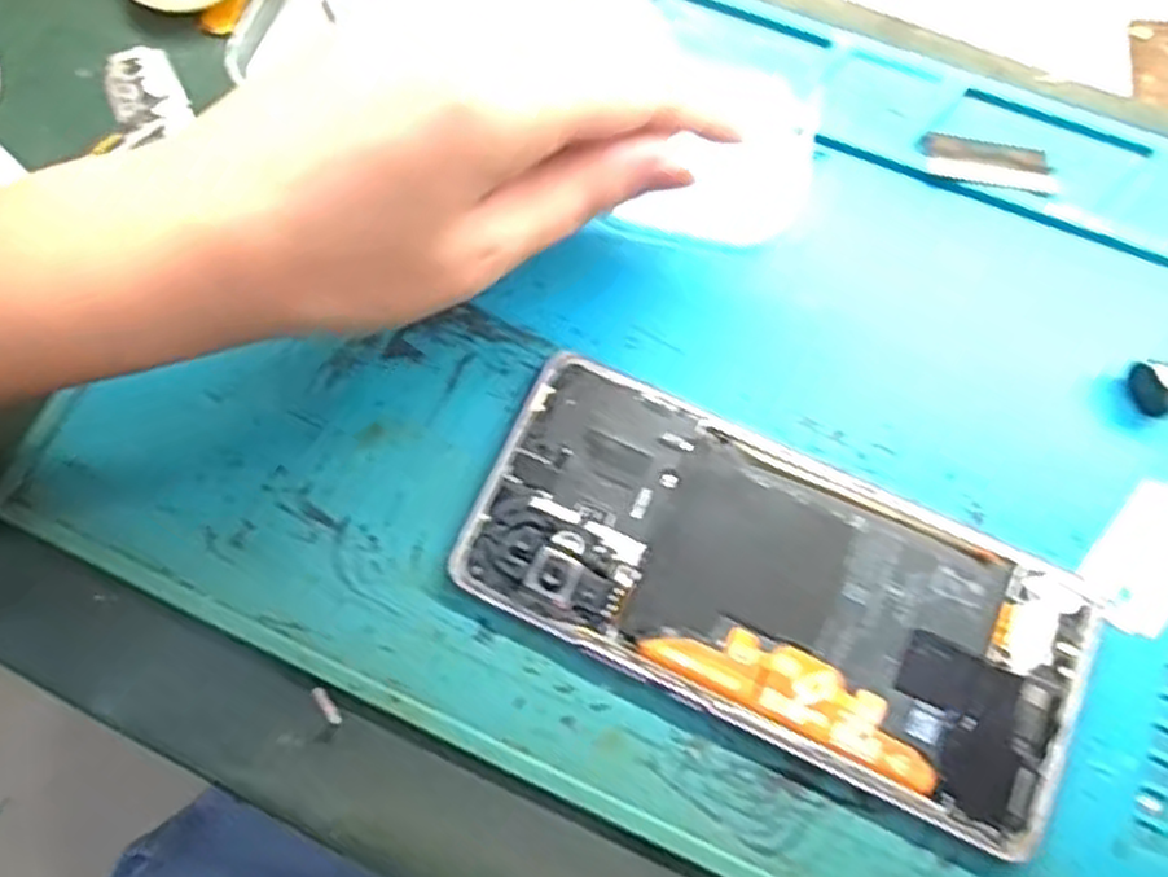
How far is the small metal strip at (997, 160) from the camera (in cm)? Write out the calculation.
Edge pixels: (922, 153), (1054, 176)
Physical size across the view ≈ 4.2 cm
Size in the image = √((1054 - 922)² + (176 - 153)²) = 134 px
Focal length ≈ 950 px
Distance from the camera = focal length × physical size / size in the image = 950 × 4.2 / 134 = 29.8 cm
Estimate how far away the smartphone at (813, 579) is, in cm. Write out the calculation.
Edge pixels: (499, 450), (1066, 734)
Physical size across the view ≈ 16.9 cm
Size in the image = √((1066 - 499)² + (734 - 450)²) = 634 px
Distance from the camera = focal length × physical size / size in the image = 950 × 16.9 / 634 = 25.3 cm
